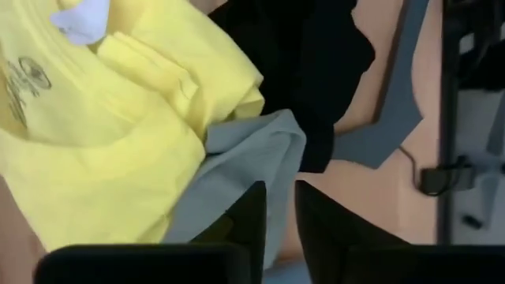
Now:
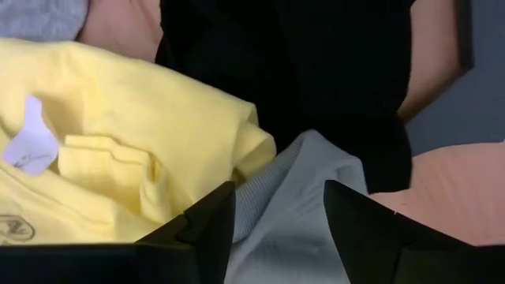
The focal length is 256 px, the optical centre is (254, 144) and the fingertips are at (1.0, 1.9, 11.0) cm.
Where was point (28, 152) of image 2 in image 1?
[74, 26]
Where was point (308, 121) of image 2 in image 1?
[289, 104]
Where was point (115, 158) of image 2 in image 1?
[154, 64]
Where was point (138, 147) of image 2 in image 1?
[180, 64]
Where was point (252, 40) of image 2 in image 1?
[279, 41]
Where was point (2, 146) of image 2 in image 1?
[51, 10]
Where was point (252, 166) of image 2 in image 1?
[243, 114]
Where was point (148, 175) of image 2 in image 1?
[181, 85]
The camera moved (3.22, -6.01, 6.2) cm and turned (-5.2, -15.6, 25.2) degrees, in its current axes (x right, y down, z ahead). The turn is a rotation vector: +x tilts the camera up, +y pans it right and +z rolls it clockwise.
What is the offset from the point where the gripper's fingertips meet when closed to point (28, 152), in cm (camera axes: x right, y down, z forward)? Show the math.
In image 1: (74, 26)
Lens distortion: small
Without the rotation = (74, 26) rotated by (5.2, 15.6, -25.2) degrees = (126, 83)
Parallax in x = 126 - 28 = 98 px
Pixels from centre = 126 - 254 = -128 px
Depth = (focal length · move right - pixels from centre · move ahead) / parallax = (256 · 3.22 - (-128) · 6.2) / 98 = (824.32 - (-793.6)) / 98 = 1617.92 / 98 = 16.5 cm
Right of the camera ≈ -14.8 cm
Down from the camera ≈ 0.5 cm
Offset = (right, down, depth) - fingertips = (-14.8, 0.5, 16.5) - (1.0, 1.9, 11.0) = (-15.8, -1.4, 5.5) cm
Between the fingers? no
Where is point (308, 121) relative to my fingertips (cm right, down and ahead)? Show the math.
In image 1: (289, 104)
Lens distortion: small
Without the rotation = (289, 104) rotated by (5.2, 15.6, -25.2) degrees = (335, 49)
Parallax in y = 49 - 121 = -72 px
Pixels from centre = 49 - 144 = -95 px
Depth = (focal length · move down - pixels from centre · move ahead) / parallax = (256 · (-6.01) - (-95) · 6.2) / (-72) = (-1538.56 - (-589)) / (-72) = -949.56 / (-72) = 13.2 cm
Right of the camera = (x - centre x) · depth / focal length = (308 - 254) · 13.2 / 256 = 2.8 cm
Down from the camera = (y - centre y) · depth / focal length = (121 - 144) · 13.2 / 256 = -1.2 cm
Offset = (right, down, depth) - fingertips = (2.8, -1.2, 13.2) - (1.0, 1.9, 11.0) = (1.8, -3.1, 2.2) cm
Between the fingers? no
